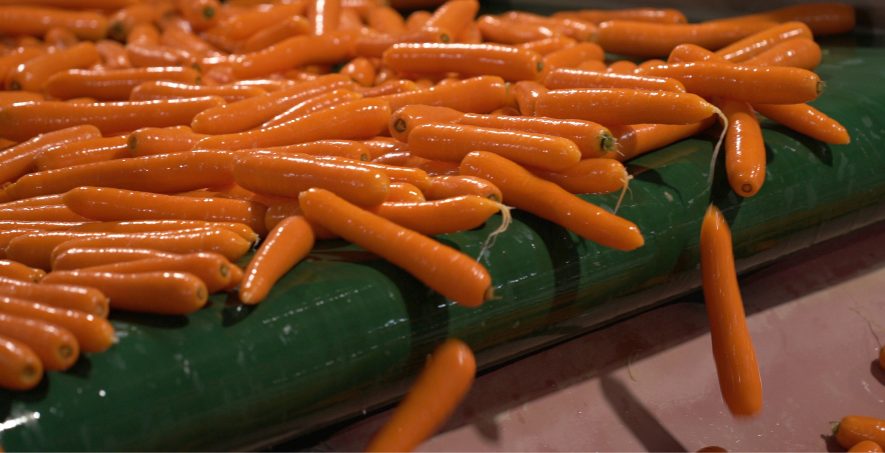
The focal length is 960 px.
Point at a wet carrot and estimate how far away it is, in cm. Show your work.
Pixel: (136, 174)
Edges: (6, 189), (233, 166)
Span in pixels = sqrt((233 - 6)^2 + (189 - 166)^2) = 228 px
Physical span ≈ 15.9 cm
Distance = focal length * physical span / span in pixels = 960 * 15.9 / 228 = 66.9 cm
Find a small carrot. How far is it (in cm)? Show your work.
Pixel: (728, 318)
Edges: (711, 205), (744, 414)
Span in pixels = sqrt((744 - 711)^2 + (414 - 205)^2) = 212 px
Physical span ≈ 14.1 cm
Distance = focal length * physical span / span in pixels = 960 * 14.1 / 212 = 63.8 cm
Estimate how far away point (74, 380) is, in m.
0.516
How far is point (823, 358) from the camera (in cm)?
69.0
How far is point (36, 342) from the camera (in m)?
0.508
